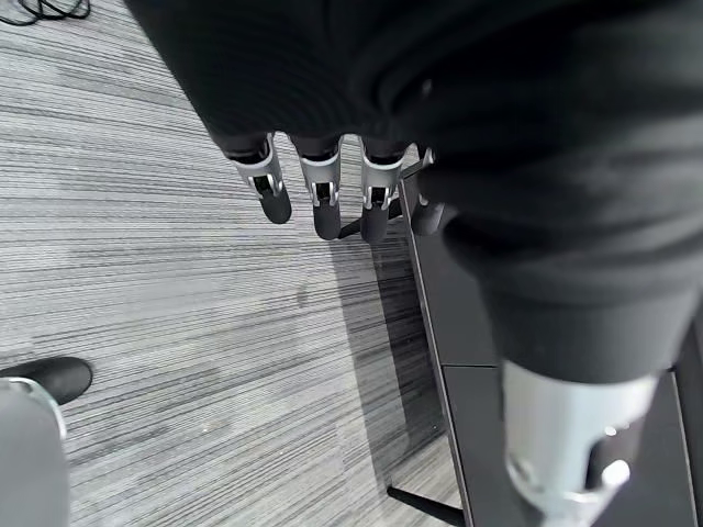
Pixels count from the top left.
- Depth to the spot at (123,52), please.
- 57.5 centimetres
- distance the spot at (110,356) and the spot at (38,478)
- 36.1 centimetres
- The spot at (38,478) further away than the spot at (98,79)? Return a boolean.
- false
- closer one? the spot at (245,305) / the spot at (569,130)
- the spot at (569,130)
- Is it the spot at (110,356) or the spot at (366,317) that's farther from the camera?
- the spot at (366,317)
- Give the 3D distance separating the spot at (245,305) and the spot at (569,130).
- 65.0 centimetres
